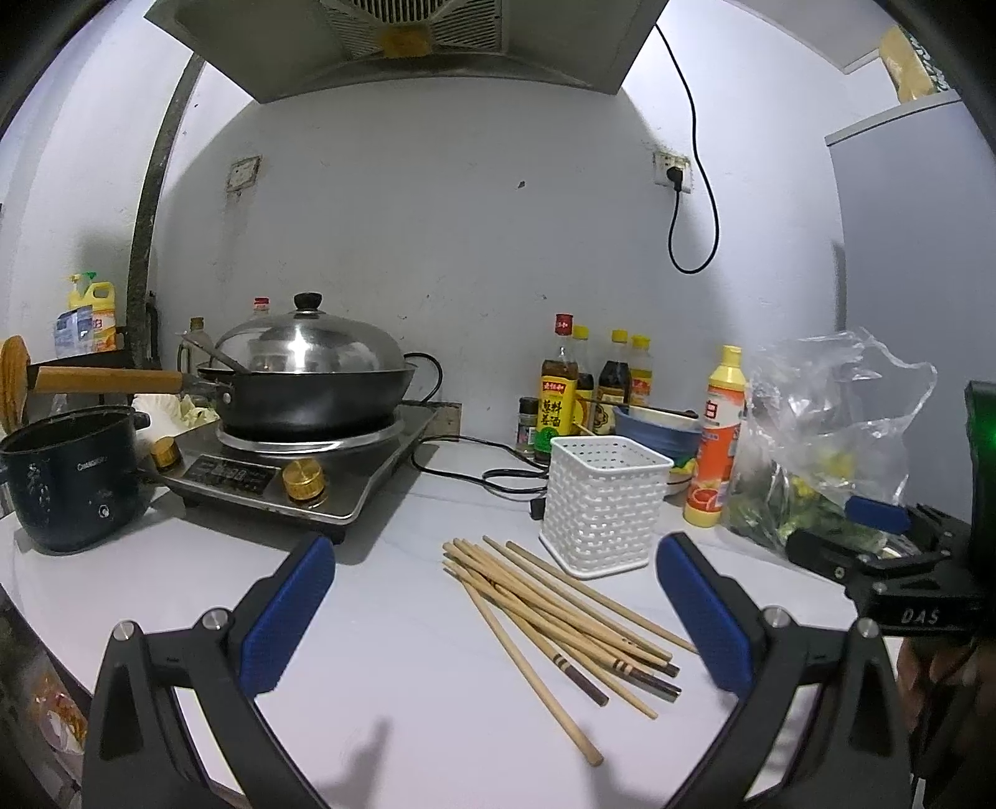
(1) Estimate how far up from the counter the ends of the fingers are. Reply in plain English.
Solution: To bring its tips level with the counter, the hand must descend 16.0 cm.
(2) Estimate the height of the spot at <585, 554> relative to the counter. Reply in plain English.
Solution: Measured up from the counter, the spot at <585, 554> is at 3.2 cm.
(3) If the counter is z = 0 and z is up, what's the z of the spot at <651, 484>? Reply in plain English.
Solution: Measured up from the counter, the spot at <651, 484> is at 9.9 cm.
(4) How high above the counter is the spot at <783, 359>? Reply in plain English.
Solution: Measured up from the counter, the spot at <783, 359> is at 23.7 cm.
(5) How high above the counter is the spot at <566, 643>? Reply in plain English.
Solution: The spot at <566, 643> is 0.0 cm above the counter.
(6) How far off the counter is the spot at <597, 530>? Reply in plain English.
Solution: Relative to the counter, the height of the spot at <597, 530> is 5.7 cm.
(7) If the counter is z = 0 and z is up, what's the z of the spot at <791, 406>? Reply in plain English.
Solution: Measured up from the counter, the spot at <791, 406> is at 18.7 cm.
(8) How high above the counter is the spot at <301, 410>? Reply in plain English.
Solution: The spot at <301, 410> is 13.4 cm above the counter.
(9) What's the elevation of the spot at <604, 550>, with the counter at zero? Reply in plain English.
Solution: Measured up from the counter, the spot at <604, 550> is at 3.3 cm.
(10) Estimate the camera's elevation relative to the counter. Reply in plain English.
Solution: The lens's height over the counter is 22.5 cm.
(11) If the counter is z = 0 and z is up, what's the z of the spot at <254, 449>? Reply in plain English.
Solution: The spot at <254, 449> is 8.7 cm above the counter.
